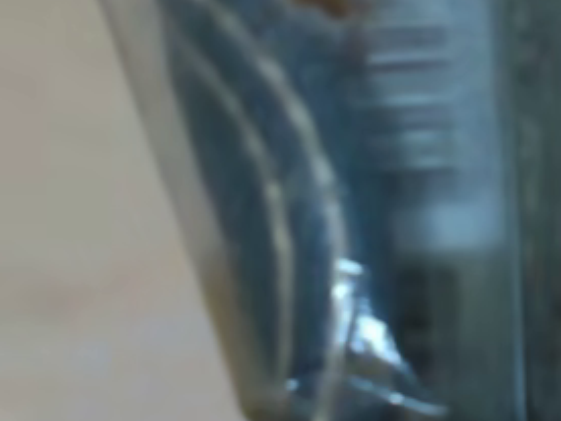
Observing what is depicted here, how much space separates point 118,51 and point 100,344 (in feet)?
0.170

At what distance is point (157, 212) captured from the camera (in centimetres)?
21.8

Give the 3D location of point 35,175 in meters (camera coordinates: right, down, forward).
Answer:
(-0.042, -0.006, 0.219)

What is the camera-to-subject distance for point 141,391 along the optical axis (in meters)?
0.216

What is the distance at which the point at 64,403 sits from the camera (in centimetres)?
21.6

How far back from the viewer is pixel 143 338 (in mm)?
217

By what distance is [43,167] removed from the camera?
0.219 m

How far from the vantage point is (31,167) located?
0.220 meters

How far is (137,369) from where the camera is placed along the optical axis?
216 millimetres

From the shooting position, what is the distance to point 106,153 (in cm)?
22.0

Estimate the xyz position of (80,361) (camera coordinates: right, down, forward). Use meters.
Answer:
(-0.034, 0.025, 0.217)

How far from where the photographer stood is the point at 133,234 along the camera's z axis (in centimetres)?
21.8

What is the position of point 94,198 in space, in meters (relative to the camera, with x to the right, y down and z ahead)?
(-0.032, -0.002, 0.219)
